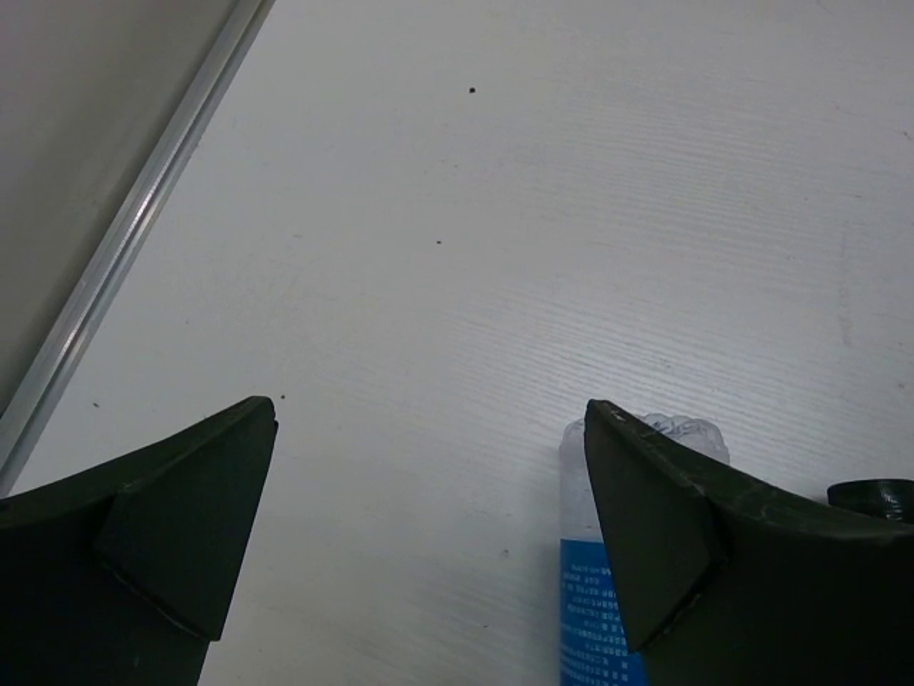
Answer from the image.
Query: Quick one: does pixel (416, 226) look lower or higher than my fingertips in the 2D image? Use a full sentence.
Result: Pixel (416, 226) is higher in the 2D image.
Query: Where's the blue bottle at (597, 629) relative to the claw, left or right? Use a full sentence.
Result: With the gripper as reference, the blue bottle at (597, 629) sits to the right.
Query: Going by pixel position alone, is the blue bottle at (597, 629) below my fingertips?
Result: Yes.
